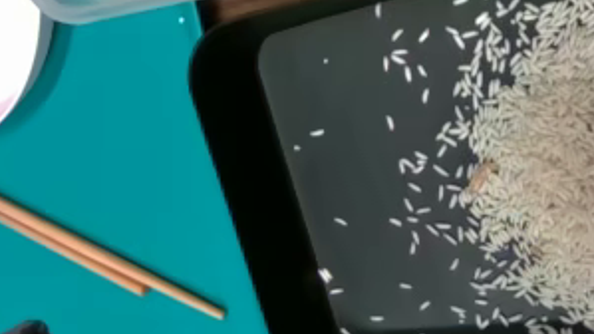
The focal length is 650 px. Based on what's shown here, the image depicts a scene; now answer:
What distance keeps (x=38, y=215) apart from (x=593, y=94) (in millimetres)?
300

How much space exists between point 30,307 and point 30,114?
12.6 cm

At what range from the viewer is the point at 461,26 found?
24.6cm

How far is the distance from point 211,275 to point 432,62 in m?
0.16

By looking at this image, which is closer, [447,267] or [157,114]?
[447,267]

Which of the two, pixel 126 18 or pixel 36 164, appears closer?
pixel 126 18

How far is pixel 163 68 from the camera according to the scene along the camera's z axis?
311 millimetres

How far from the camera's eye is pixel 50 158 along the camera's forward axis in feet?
1.18

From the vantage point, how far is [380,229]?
0.956ft

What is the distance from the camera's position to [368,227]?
29.4 cm

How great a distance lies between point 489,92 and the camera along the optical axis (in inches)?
9.87

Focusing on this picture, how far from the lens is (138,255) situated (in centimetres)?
35.6

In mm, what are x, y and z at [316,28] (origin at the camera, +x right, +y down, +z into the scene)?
(9, -59, 272)

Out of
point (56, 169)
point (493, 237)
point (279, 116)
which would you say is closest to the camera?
point (493, 237)

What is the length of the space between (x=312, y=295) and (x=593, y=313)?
12.5 cm

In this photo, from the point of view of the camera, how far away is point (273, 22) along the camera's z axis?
0.890 feet

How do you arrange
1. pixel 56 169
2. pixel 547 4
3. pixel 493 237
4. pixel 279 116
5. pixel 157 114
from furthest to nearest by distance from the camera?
pixel 56 169, pixel 157 114, pixel 279 116, pixel 493 237, pixel 547 4

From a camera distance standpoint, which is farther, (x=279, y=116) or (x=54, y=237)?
(x=54, y=237)

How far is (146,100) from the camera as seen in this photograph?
0.32 metres

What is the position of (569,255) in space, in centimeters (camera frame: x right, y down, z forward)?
(11.0, 3.5, 25.8)

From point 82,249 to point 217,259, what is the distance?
0.274ft

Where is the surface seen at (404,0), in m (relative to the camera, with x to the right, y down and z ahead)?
(0.043, -0.067, 0.253)

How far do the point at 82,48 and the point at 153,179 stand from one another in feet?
0.25
